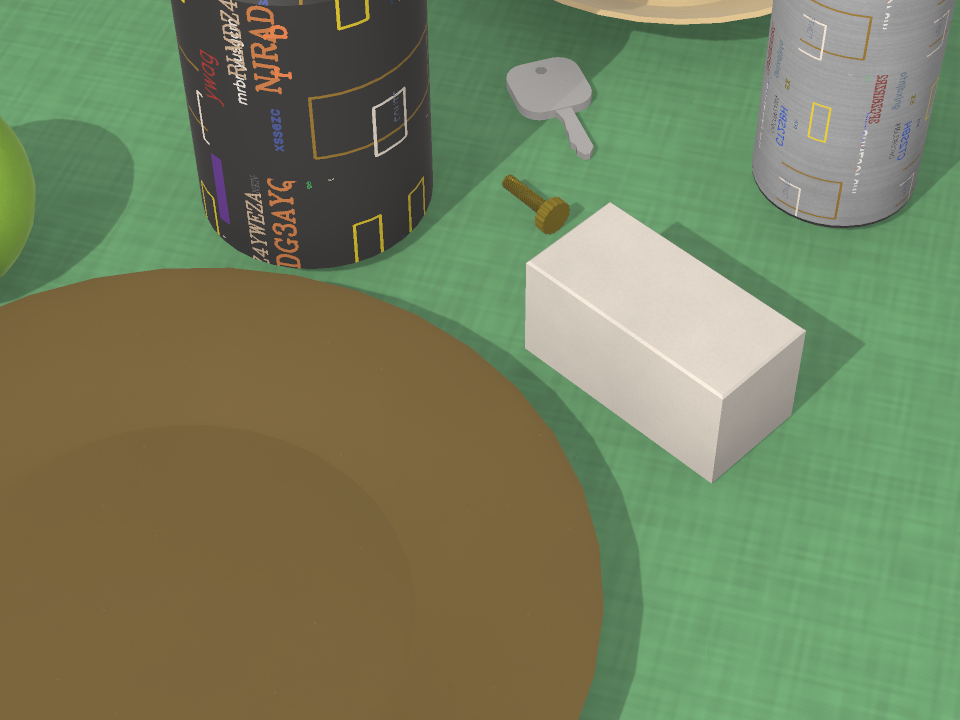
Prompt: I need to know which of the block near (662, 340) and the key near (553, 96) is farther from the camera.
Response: The key.

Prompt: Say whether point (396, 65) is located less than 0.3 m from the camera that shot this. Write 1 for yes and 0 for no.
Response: 0

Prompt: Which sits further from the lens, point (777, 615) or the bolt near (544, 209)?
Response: The bolt near (544, 209), by depth.

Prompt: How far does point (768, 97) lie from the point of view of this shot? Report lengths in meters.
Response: About 0.599 m from the camera.

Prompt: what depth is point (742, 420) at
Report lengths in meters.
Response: Somewhere near 0.540 m.

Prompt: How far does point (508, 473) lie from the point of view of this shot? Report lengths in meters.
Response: About 0.534 m from the camera.

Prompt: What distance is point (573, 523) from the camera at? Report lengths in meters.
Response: It's 0.518 m away.

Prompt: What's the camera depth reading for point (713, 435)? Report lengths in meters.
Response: Close to 0.534 m.

